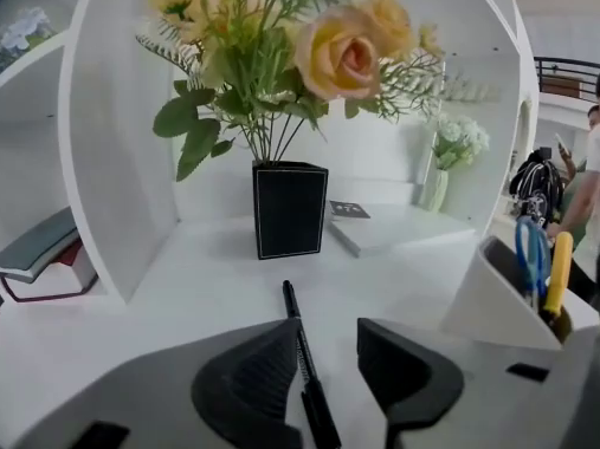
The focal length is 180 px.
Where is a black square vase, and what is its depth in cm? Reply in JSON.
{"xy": [289, 190], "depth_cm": 20.0}
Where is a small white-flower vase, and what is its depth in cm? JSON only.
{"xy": [437, 184], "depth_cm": 45.1}
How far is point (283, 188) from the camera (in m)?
0.20
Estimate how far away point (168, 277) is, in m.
0.17
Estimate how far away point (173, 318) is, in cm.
12.8
